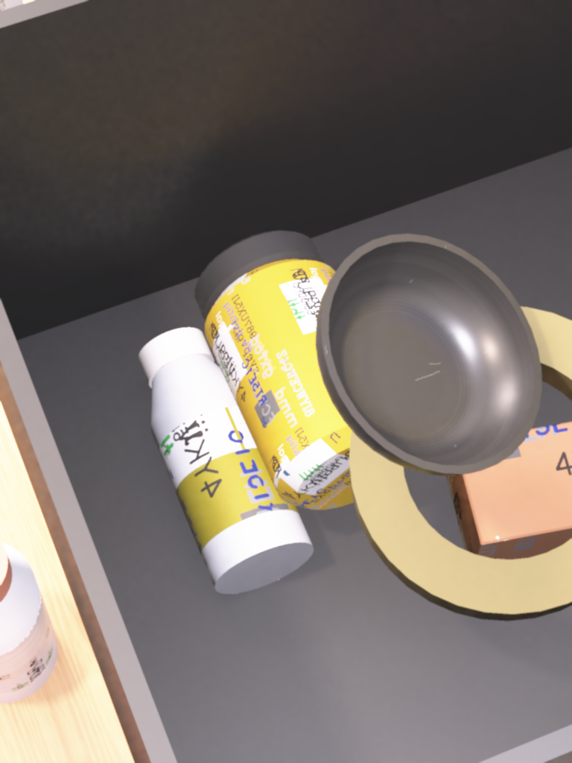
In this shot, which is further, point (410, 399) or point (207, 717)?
point (207, 717)

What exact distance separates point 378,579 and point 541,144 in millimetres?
224

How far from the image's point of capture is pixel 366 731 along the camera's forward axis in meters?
0.709

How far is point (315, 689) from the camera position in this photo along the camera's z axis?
2.348 feet

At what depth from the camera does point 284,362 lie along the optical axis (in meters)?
0.688

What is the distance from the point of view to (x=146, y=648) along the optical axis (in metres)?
0.722

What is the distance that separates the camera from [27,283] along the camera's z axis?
74.3 centimetres

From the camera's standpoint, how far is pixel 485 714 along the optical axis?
2.337 ft

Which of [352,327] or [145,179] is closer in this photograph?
[352,327]

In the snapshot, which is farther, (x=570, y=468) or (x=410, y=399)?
(x=570, y=468)

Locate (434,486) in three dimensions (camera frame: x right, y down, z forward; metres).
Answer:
(0.064, 0.045, 0.755)

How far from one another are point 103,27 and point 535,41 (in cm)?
20.9

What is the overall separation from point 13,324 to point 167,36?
0.612 feet

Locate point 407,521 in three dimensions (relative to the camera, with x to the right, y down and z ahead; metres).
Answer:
(0.044, 0.051, 0.637)

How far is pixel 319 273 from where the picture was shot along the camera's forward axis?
714mm

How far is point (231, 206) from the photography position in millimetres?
754

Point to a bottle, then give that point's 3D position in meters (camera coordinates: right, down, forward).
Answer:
[218, 468], at (-0.027, 0.035, 0.710)

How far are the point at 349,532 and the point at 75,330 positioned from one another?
6.09 inches
